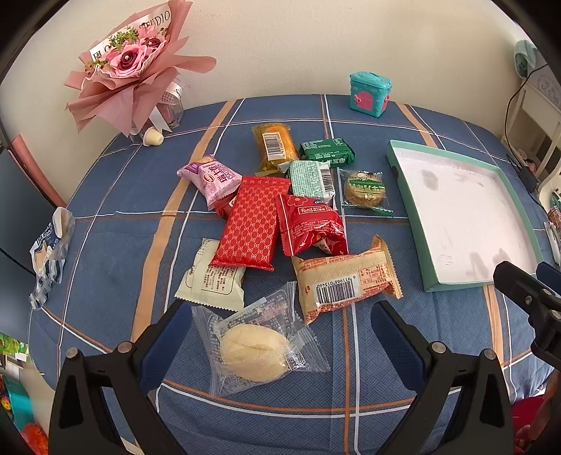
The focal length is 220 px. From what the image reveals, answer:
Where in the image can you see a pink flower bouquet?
[129,67]

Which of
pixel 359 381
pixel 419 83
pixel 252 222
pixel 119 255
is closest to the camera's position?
pixel 359 381

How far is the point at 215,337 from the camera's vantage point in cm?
15.5

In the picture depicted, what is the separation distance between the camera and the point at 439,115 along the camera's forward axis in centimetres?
39.3

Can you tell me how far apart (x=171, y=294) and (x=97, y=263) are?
168mm

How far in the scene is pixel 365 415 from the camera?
13.7 cm

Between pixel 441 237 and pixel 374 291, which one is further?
pixel 441 237

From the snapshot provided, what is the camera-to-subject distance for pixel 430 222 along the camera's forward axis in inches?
9.13

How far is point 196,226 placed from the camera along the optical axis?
261 millimetres

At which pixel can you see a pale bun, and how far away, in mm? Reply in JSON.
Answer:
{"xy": [258, 345], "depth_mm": 145}

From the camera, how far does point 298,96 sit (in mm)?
436

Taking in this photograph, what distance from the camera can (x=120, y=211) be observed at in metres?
0.296

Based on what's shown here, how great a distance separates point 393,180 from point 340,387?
0.271 meters

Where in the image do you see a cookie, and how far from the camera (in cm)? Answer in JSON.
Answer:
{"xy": [365, 187], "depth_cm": 24.5}

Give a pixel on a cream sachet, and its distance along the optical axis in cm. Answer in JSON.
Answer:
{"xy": [212, 277], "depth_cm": 18.9}

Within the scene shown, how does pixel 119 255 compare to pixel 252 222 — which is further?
pixel 119 255

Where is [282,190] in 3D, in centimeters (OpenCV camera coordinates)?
(0.3, -5.6, 23.6)

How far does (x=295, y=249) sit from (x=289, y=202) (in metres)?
0.054

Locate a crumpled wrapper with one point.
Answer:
[49, 245]

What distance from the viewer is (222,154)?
331 millimetres

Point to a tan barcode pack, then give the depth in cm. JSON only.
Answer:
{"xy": [345, 278], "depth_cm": 17.3}

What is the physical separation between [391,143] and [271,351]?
0.313 meters

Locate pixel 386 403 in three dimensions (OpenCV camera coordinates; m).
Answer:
(0.100, 0.153, 0.139)
